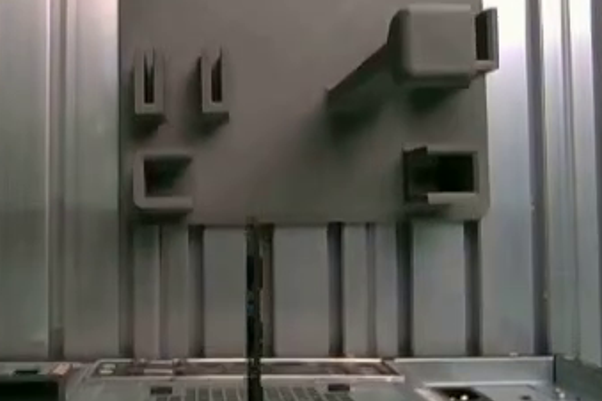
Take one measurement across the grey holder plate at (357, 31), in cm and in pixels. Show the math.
Actual size ≈ 20.3 cm
Edge pixels: (121, 35), (494, 29)
Apparent size = √((494 − 121)² + (35 − 29)²) = 373 px
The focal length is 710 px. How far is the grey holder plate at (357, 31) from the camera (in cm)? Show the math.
Distance from the camera = focal length × actual size / apparent size = 710 × 20.3 / 373 = 38.6 cm
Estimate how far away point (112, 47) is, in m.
0.403
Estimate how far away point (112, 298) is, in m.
0.397
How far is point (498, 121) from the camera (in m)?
0.408
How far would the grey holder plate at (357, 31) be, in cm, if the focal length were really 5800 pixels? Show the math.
Distance from the camera = focal length × actual size / apparent size = 5800 × 20.3 / 373 = 315.7 cm
